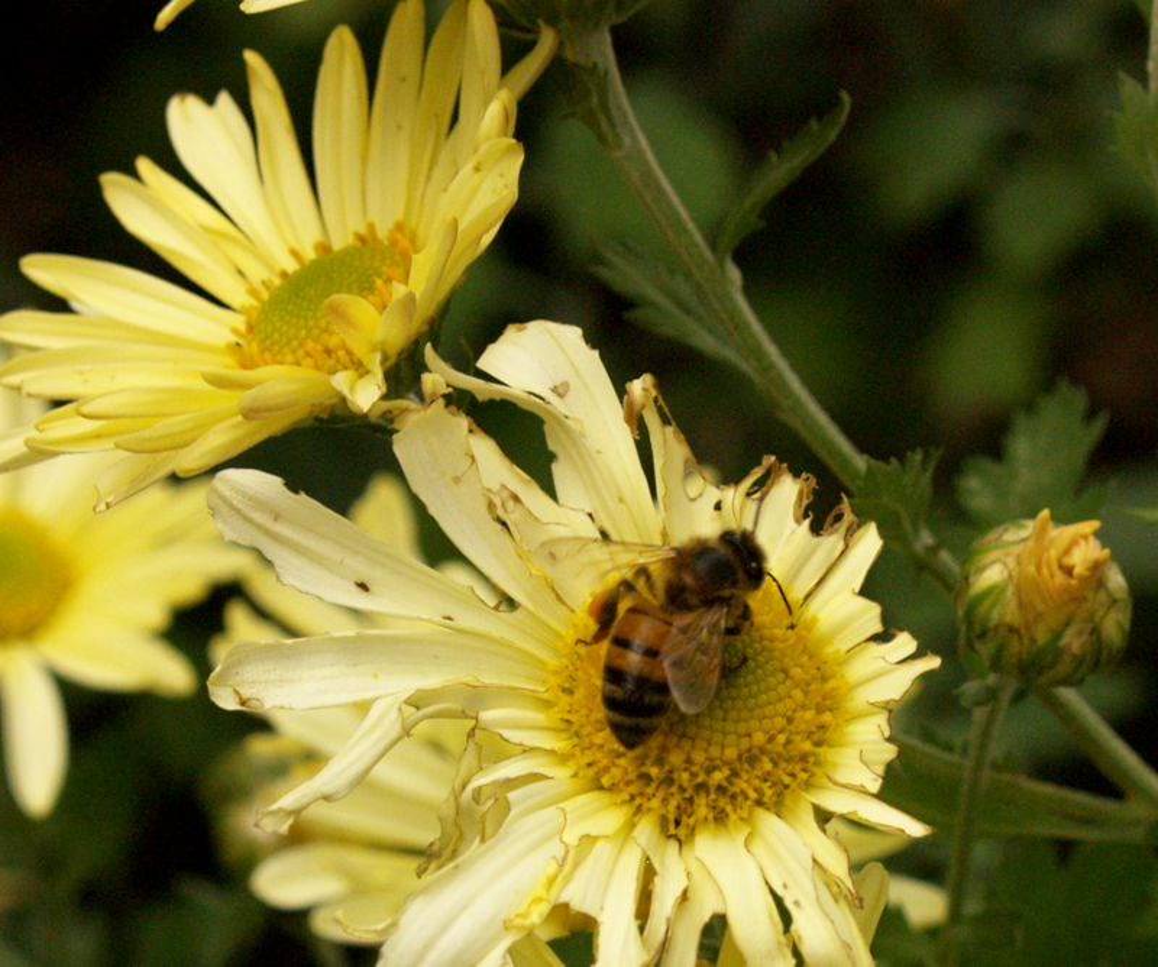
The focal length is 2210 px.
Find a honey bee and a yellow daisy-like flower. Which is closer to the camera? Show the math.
Honey bee: pixel (672, 628), depth ≈ 12.0 cm
Yellow daisy-like flower: pixel (381, 809), depth ≈ 14.6 cm
Compare the depths: 12.0 < 14.6
Closer: honey bee
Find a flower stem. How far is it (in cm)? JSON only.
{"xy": [699, 254], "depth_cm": 12.9}
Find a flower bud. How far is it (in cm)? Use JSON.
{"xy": [1044, 602], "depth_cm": 11.5}
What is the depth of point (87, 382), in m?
0.127
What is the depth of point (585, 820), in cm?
11.4
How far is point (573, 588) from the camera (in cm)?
12.3
